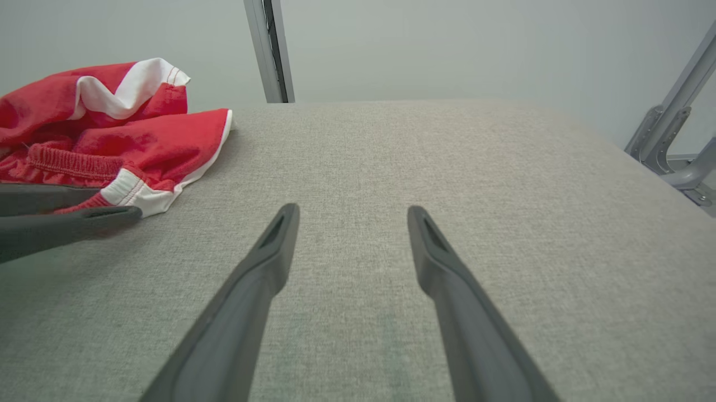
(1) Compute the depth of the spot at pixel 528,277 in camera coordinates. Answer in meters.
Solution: Around 0.161 meters.
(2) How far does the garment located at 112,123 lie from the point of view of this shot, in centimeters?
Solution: Maybe 22.6 centimeters.
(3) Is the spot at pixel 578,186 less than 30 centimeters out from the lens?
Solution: Yes.
